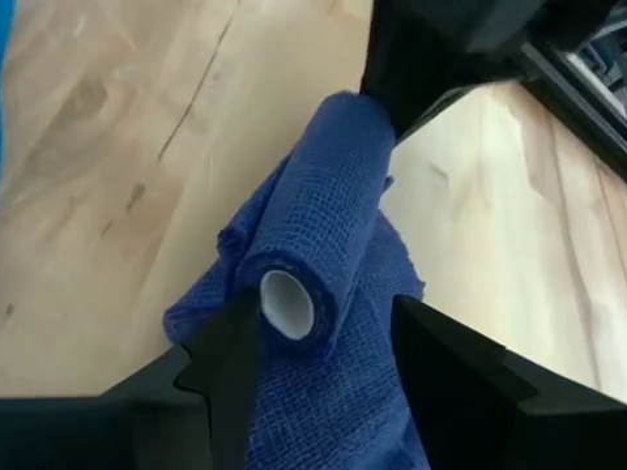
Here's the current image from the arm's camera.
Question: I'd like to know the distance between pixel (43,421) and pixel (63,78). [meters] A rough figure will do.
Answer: 0.13

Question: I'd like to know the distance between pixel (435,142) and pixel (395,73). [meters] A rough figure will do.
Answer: 0.10

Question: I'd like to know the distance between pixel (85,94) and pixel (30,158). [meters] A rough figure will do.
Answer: 0.03

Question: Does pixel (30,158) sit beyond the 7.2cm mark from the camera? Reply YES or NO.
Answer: YES.

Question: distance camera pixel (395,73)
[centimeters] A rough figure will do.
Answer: 16

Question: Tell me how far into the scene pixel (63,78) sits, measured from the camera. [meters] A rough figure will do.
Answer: 0.13

